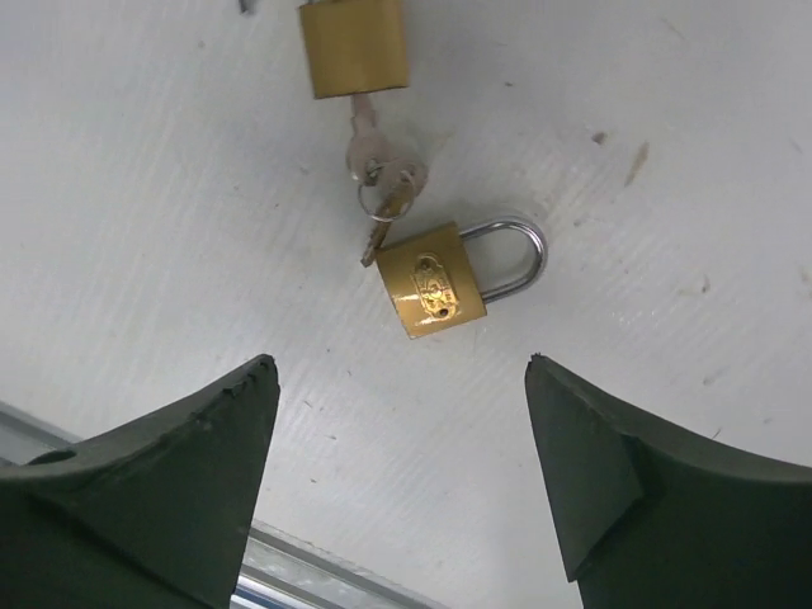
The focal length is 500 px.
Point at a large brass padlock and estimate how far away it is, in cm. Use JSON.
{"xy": [353, 37], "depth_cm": 14.3}
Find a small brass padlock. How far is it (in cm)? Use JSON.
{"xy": [426, 273], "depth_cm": 17.4}
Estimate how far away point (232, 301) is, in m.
0.195
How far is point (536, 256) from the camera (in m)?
0.182
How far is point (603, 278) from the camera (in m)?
0.185
